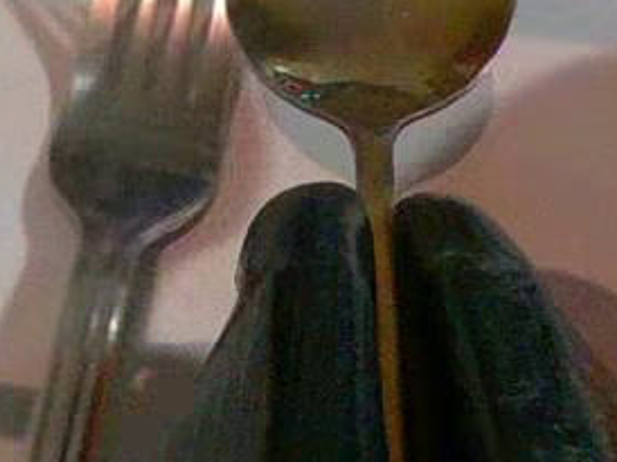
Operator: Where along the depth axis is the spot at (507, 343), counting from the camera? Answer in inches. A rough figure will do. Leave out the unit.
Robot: 3
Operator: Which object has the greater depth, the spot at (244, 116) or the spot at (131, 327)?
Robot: spot at (244, 116)
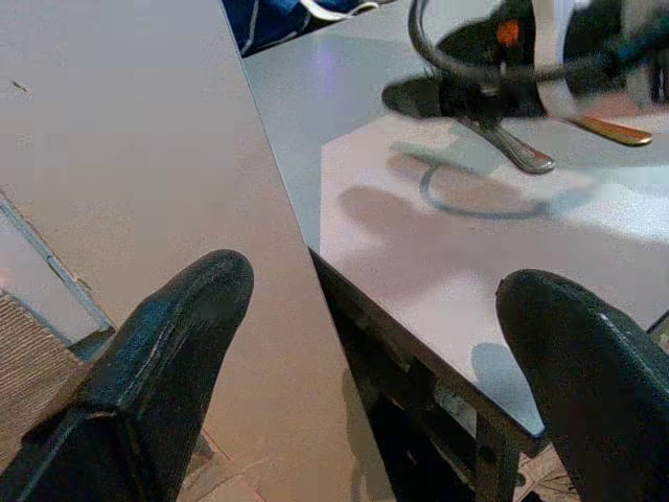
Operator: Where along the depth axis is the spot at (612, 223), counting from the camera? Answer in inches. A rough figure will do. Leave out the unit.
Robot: 8
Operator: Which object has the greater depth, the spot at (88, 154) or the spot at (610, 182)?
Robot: spot at (610, 182)
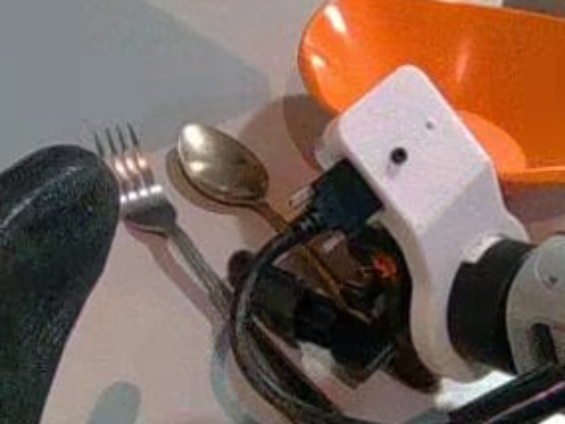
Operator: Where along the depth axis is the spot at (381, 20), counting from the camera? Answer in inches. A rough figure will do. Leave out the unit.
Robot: 19
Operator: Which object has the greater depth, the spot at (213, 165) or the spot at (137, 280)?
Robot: spot at (213, 165)
